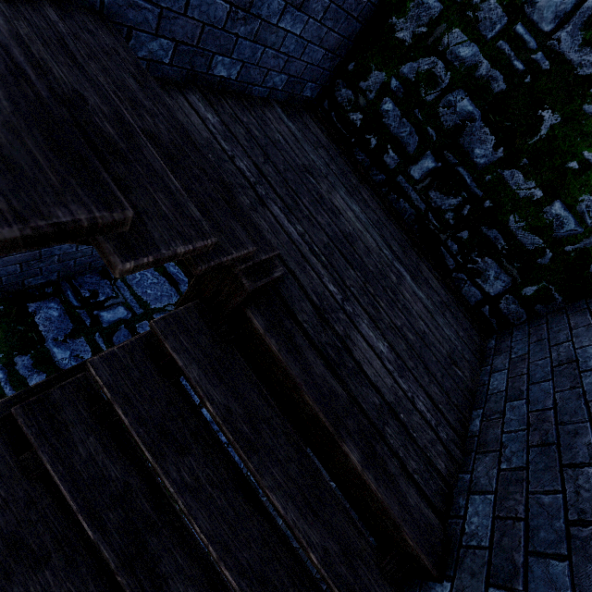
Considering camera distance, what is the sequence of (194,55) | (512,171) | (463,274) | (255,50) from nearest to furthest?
(194,55) < (255,50) < (512,171) < (463,274)

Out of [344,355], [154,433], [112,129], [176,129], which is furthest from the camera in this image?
[344,355]

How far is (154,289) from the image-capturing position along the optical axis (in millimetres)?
4738

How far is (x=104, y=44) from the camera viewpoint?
1478mm

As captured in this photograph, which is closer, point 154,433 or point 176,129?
point 154,433

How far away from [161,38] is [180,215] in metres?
2.19

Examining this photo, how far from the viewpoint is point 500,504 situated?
1.85 meters

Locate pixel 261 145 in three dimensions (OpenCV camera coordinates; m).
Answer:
(-0.34, -1.48, 2.92)

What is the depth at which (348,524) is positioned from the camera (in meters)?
1.76

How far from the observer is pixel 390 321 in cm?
273

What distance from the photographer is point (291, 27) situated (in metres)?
2.88

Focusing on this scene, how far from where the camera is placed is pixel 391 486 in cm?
178

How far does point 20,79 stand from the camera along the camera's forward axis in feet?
2.07

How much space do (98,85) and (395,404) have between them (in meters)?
2.44

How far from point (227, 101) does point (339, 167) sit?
149 centimetres

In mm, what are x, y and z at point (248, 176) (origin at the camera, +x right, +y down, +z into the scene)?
(-410, -1030, 2545)

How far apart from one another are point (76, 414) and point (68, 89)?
4.99ft

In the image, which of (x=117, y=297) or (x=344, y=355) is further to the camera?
(x=117, y=297)

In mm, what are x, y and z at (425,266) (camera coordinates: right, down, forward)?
(1677, -376, 3820)

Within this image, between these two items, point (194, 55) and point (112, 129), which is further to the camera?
point (194, 55)

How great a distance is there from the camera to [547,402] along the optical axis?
232cm

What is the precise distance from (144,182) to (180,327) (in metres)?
0.98

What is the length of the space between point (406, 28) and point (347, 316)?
3374 millimetres
